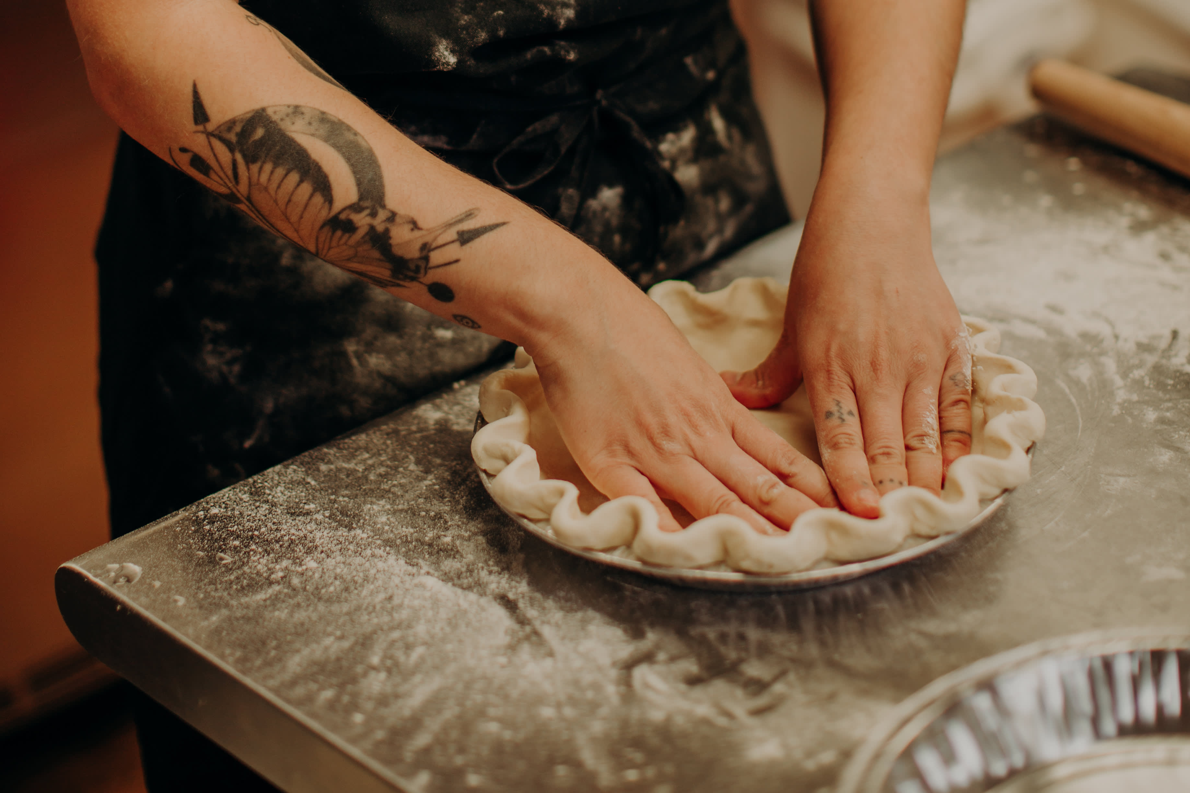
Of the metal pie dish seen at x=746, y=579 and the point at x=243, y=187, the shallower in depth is the metal pie dish seen at x=746, y=579.
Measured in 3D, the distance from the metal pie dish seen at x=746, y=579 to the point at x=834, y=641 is 5.0 centimetres.
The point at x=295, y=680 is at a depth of 49.5 centimetres.
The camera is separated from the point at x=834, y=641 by 49.2 centimetres.
